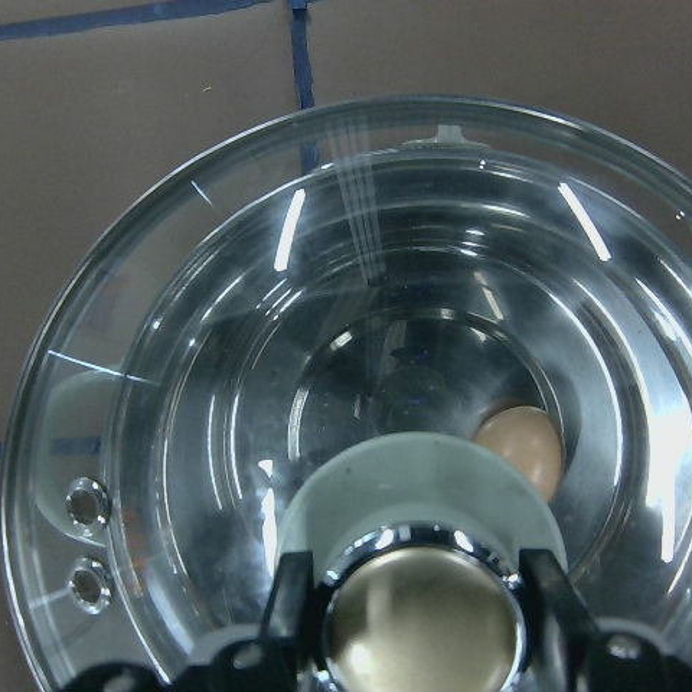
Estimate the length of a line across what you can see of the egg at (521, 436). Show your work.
Physical size ≈ 3.6 cm
Endpoints: (494, 415), (563, 469)
Apparent size = √((563 - 494)² + (469 - 415)²) = 88 px
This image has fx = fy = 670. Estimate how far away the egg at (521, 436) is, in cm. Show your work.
Distance = focal length × physical size / apparent size = 670 × 3.6 / 88 = 27.4 cm
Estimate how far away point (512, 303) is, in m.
0.259
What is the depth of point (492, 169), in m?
0.204
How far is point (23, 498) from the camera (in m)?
0.195
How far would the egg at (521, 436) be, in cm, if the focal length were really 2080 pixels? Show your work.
Distance = focal length × physical size / apparent size = 2080 × 3.6 / 88 = 85.1 cm
